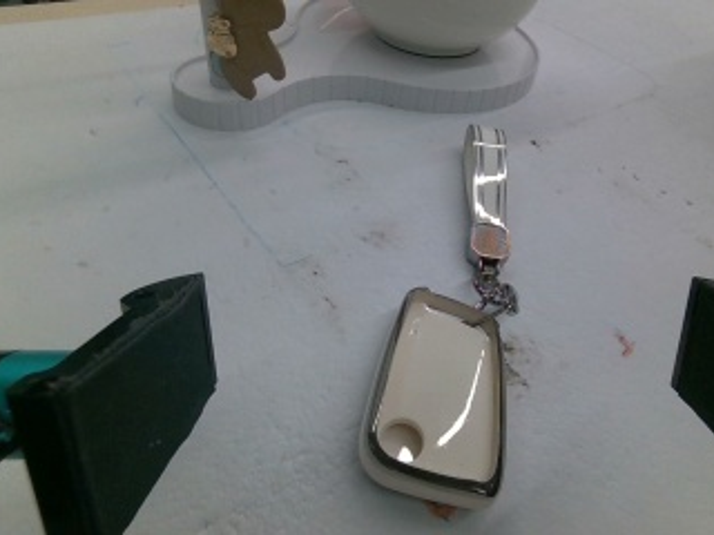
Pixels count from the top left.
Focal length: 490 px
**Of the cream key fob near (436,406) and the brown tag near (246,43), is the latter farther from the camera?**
Yes.

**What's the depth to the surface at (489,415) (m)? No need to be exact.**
0.14 m.

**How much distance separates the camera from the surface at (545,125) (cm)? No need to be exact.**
29 cm.

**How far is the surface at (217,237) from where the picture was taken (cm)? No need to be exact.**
20 cm.

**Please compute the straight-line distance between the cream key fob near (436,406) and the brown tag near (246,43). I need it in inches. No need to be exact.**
7 in.

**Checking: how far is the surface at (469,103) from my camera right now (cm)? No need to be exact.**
29 cm.

